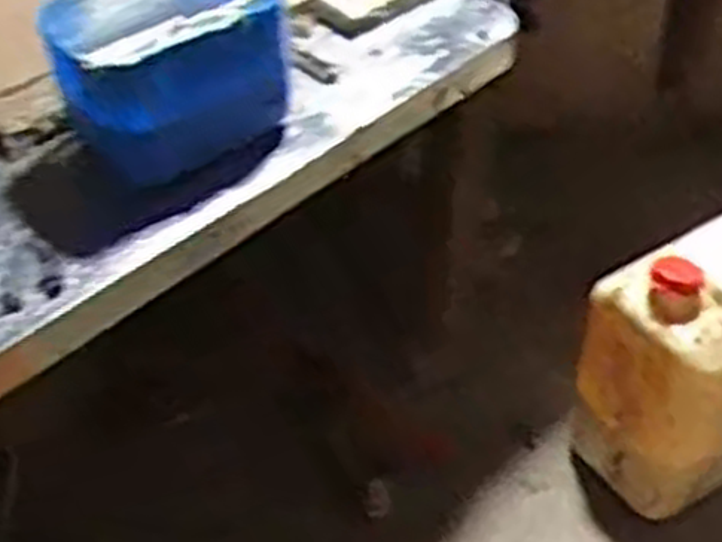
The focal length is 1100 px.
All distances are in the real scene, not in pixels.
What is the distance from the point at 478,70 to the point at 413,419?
727 millimetres

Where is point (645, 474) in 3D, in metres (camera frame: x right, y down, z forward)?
(0.393, 0.281, 1.483)

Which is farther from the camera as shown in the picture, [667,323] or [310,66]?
[667,323]

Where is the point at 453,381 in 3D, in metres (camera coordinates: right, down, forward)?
(0.148, 0.178, 1.748)

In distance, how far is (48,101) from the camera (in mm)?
994

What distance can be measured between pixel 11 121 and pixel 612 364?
796 millimetres

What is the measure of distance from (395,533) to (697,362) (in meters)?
0.526

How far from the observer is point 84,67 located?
2.942 feet

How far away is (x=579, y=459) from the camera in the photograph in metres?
1.557

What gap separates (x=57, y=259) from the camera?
87.8 centimetres

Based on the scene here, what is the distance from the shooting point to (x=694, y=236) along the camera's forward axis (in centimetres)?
149.3

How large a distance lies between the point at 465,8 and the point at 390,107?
0.205 m

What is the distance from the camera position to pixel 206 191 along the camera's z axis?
3.150 feet

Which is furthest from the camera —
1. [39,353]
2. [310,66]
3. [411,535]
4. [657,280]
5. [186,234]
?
[411,535]

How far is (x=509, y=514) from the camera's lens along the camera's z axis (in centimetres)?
157.2

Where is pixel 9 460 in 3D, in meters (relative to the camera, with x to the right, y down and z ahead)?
(-0.361, 0.196, 1.149)

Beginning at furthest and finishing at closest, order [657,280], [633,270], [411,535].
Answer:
[411,535] → [633,270] → [657,280]

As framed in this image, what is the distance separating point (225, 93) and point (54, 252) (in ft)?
0.666

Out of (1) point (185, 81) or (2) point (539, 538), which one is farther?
(2) point (539, 538)

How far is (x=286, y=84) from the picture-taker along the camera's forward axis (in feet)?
3.272

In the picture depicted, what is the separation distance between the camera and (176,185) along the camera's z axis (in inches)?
38.13

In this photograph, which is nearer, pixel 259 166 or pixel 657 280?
pixel 259 166

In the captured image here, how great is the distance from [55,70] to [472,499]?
2.944 ft
